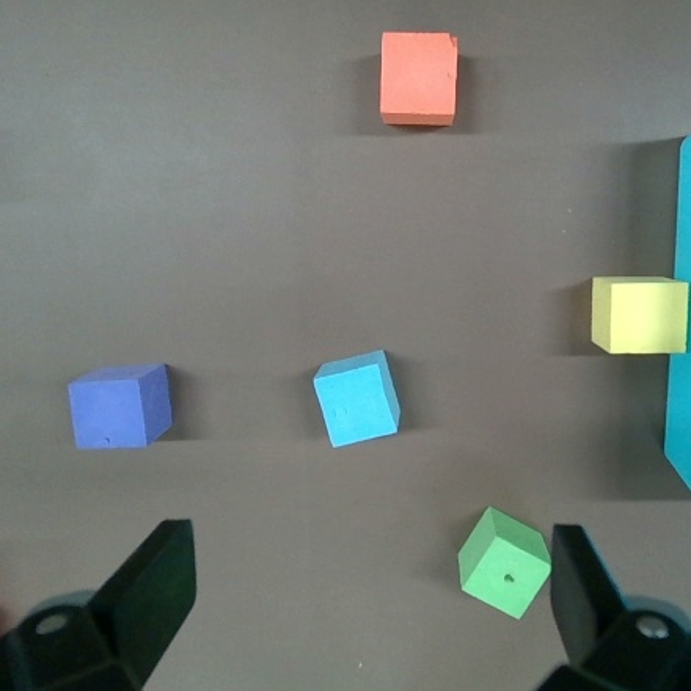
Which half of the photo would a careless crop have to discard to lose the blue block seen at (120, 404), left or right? left
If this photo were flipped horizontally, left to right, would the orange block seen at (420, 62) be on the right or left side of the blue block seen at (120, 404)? left
